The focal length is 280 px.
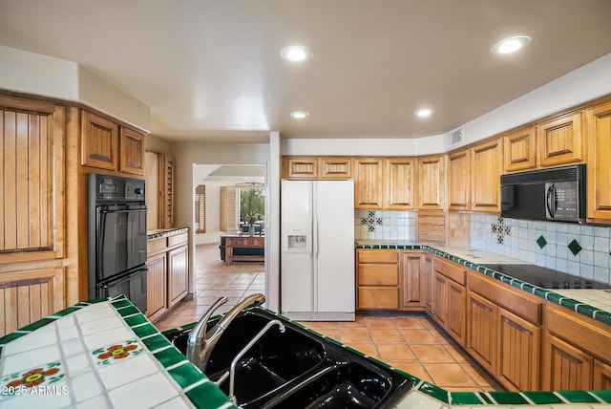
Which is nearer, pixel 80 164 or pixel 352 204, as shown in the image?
pixel 80 164

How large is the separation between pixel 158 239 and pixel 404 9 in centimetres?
323

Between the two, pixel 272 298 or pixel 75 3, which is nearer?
pixel 75 3

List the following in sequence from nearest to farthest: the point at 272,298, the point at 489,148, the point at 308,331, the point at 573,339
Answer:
1. the point at 308,331
2. the point at 573,339
3. the point at 489,148
4. the point at 272,298

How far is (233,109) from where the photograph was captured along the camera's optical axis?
8.74ft

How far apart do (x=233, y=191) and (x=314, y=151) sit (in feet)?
21.8

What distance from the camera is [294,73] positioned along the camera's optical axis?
189 cm

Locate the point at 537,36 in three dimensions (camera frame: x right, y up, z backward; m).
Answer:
(1.20, 0.87, -1.46)

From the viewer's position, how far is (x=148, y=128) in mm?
2613

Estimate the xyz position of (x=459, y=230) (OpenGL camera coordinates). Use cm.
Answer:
(194, -33, -356)

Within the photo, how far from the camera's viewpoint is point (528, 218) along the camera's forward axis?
7.04 feet

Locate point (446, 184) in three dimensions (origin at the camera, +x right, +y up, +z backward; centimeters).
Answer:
(178, 25, -358)

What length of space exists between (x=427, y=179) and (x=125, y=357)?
3.76 metres

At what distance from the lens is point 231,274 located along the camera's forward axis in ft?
18.9

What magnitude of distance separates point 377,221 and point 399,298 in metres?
1.12

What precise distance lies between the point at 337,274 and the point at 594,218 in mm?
2354

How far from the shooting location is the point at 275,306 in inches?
137

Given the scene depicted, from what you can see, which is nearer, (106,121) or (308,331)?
(308,331)

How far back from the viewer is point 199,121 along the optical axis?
308 cm

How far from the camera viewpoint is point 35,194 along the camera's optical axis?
5.71 feet

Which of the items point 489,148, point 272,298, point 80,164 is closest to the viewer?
point 80,164

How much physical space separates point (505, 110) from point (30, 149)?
11.7ft

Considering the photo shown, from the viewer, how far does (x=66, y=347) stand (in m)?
0.80
